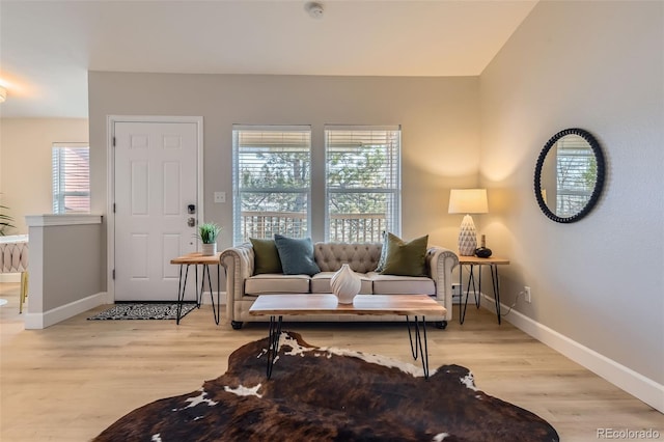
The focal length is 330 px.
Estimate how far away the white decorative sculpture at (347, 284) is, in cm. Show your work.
Edges: (345, 263), (345, 304)
Physical size ≈ 27.1 cm
Size in the image = 304 - 263 = 41 px
Distance from the camera = focal length * physical size / size in the image = 330 * 27.1 / 41 = 218.1 cm
